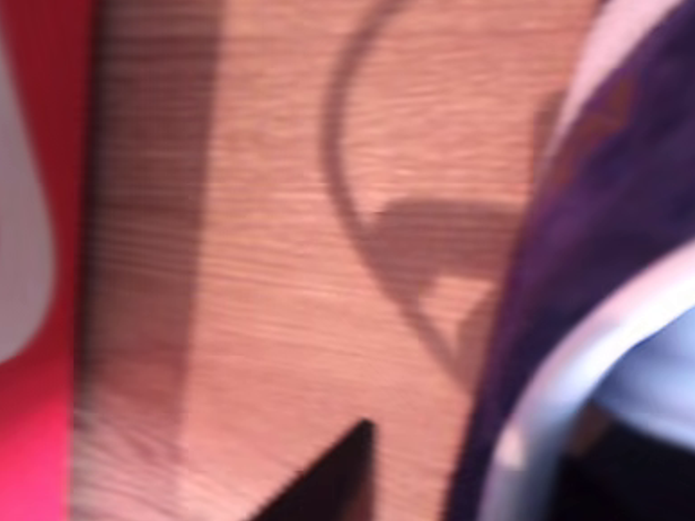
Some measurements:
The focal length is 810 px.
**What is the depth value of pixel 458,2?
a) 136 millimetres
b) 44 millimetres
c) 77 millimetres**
a) 136 millimetres

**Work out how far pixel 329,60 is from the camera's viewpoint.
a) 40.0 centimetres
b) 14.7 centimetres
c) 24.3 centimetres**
b) 14.7 centimetres

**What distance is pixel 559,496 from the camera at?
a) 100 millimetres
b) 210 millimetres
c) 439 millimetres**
a) 100 millimetres

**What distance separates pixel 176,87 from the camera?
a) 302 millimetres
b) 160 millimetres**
b) 160 millimetres

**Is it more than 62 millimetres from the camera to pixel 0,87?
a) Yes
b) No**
a) Yes

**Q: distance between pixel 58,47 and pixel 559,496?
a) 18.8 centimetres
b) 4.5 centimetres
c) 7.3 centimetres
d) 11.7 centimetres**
d) 11.7 centimetres

